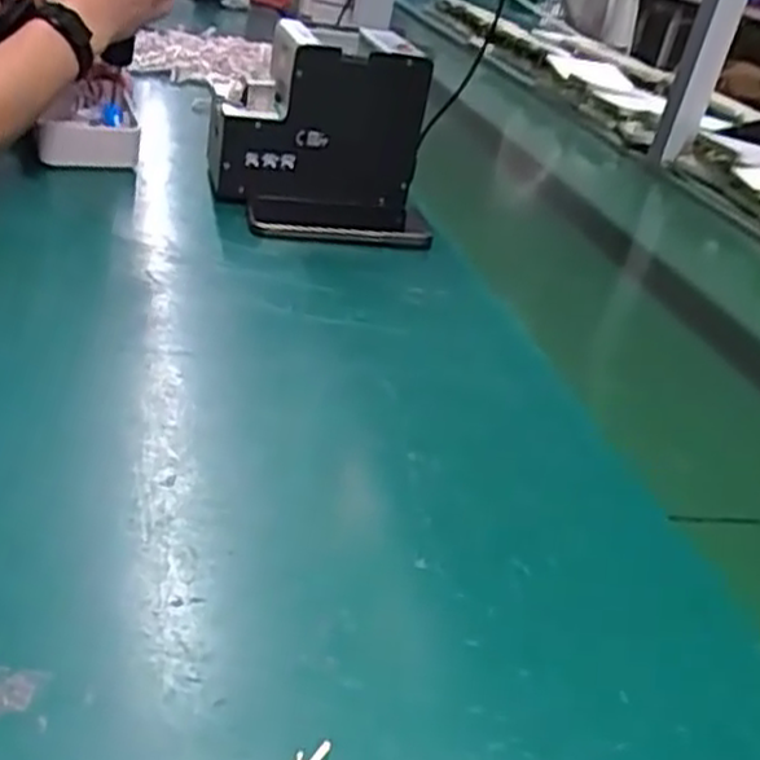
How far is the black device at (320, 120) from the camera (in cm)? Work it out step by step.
Endpoints: (320, 25), (320, 240)
Physical size ~ 19.3 cm
Size in pixels = 240 - 25 = 215 px
Focal length ~ 910 px
Depth = focal length * physical size / size in pixels = 910 * 19.3 / 215 = 81.7 cm
